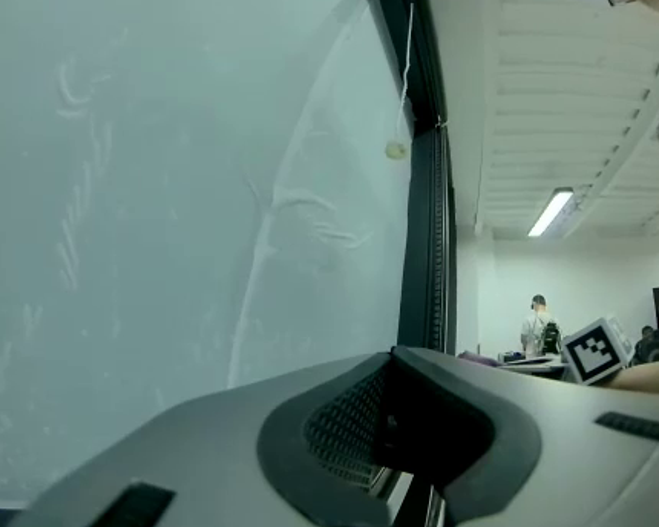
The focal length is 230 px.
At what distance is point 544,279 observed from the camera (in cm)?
238.2

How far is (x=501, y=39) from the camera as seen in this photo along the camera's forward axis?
0.772 meters

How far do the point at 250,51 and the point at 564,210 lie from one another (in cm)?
367.3

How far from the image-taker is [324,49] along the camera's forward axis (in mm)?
196

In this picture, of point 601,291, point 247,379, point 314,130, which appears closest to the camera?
point 247,379

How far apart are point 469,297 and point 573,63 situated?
106.87 inches

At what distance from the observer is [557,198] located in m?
1.546

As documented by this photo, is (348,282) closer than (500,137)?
Yes

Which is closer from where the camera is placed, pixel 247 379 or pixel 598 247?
pixel 247 379

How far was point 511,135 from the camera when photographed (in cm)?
144.1

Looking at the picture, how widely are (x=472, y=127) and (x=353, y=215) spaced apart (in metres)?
1.962

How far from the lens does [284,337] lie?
182mm

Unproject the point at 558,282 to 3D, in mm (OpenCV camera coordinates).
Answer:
(3199, 358, 2281)

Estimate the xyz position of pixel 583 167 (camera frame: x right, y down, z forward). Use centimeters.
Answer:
(255.7, -97.5, 135.0)

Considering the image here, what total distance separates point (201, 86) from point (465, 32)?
1.684m

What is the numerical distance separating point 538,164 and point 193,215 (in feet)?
9.211

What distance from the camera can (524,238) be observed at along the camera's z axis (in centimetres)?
262.7

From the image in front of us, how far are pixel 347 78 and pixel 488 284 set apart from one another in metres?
3.317

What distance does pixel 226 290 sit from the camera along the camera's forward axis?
0.456ft

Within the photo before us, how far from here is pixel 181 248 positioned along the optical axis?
0.115 meters

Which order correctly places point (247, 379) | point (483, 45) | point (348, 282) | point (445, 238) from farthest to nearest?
point (483, 45)
point (445, 238)
point (348, 282)
point (247, 379)

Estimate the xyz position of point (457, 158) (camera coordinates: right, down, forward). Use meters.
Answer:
(1.190, -1.014, 1.839)

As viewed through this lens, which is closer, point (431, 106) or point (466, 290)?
point (431, 106)
